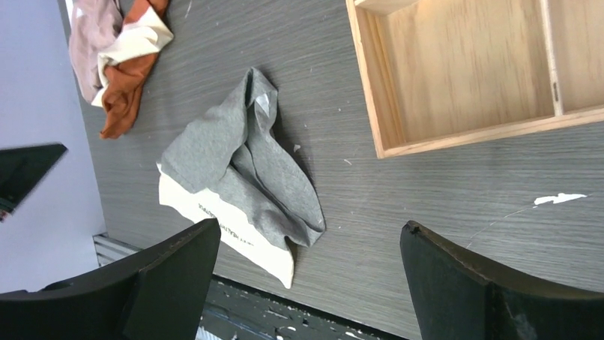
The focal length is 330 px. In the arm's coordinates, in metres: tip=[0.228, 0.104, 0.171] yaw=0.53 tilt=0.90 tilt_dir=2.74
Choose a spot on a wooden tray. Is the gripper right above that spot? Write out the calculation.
Wooden tray: at (484, 70)
Where the gripper would land: (423, 175)
Offset right in the picture ≈ 0.041 m
Offset up in the picture ≈ 0.080 m
Picture right, in the arm's axes = (cos(yaw), sin(yaw)) = (cos(0.53), sin(0.53)) = (0.863, 0.506)
Picture up, in the arm's axes = (-sin(yaw), cos(yaw)) = (-0.506, 0.863)
Move = offset right × picture right + offset up × picture up = 0.041 × (0.863, 0.506) + 0.080 × (-0.506, 0.863) = (-0.005, 0.090) m
New position = tip + move = (0.228, 0.104) + (-0.005, 0.090) = (0.223, 0.194) m
Length of the move = √((-0.005)² + 0.090²) = 0.090 m
Lined up (within 0.02 m)? 0.090 ≥ 0.02, so no
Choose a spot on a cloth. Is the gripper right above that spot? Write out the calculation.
Cloth: at (225, 159)
Where the gripper would land: (423, 175)
Offset right in the picture ≈ -0.234 m
Offset up in the picture ≈ -0.001 m
Picture right, in the arm's axes = (cos(yaw), sin(yaw)) = (cos(0.53), sin(0.53)) = (0.863, 0.506)
Picture up, in the arm's axes = (-sin(yaw), cos(yaw)) = (-0.506, 0.863)
Move = offset right × picture right + offset up × picture up = -0.234 × (0.863, 0.506) + (-0.001) × (-0.506, 0.863) = (-0.201, -0.119) m
New position = tip + move = (0.228, 0.104) + (-0.201, -0.119) = (0.027, -0.015) m
Length of the move = √((-0.201)² + (-0.119)²) = 0.234 m
Lined up (within 0.02 m)? 0.234 ≥ 0.02, so no
